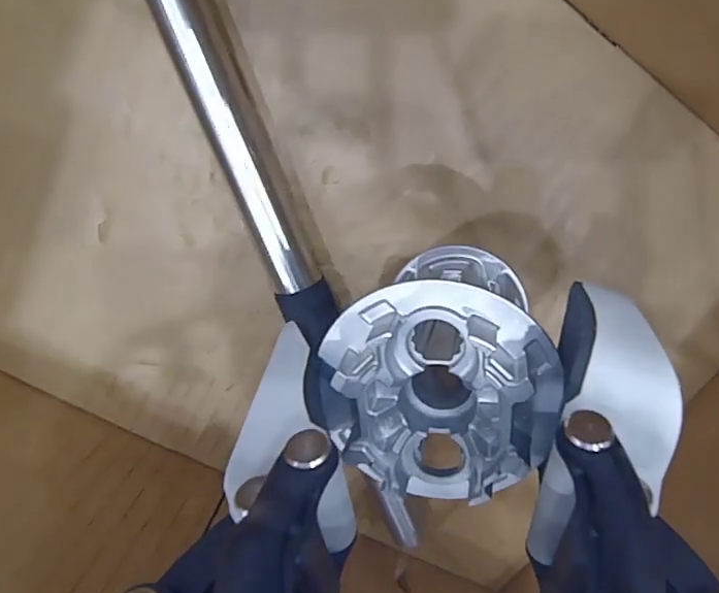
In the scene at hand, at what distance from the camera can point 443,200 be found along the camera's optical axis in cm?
17.1

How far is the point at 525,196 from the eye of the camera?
0.17m

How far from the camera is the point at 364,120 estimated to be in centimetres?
16.4

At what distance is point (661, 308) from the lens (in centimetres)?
17.6

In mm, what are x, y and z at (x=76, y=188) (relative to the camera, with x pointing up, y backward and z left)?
(35, -184, 94)

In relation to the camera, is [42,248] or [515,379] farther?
[42,248]

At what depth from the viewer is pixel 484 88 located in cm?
15.5

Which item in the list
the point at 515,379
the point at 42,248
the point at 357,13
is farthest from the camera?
the point at 42,248

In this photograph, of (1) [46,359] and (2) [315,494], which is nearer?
(2) [315,494]

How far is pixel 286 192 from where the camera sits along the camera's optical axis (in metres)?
0.17

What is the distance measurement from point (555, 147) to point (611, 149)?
1.9 centimetres

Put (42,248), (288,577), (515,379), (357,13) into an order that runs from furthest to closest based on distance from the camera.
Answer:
(42,248) > (357,13) > (515,379) > (288,577)

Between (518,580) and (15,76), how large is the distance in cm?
28.1

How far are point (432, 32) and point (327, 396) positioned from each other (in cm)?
11.3

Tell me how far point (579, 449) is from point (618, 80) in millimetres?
128

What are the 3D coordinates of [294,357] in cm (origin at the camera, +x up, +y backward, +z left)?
(-1.4, -11.2, 1.4)

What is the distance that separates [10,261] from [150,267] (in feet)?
0.16

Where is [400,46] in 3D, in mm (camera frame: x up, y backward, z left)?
(76, -154, -11)

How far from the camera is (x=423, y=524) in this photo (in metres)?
0.23

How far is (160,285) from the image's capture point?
19.5 centimetres

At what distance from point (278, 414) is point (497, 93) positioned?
0.12 m

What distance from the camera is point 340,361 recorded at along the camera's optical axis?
0.370 ft
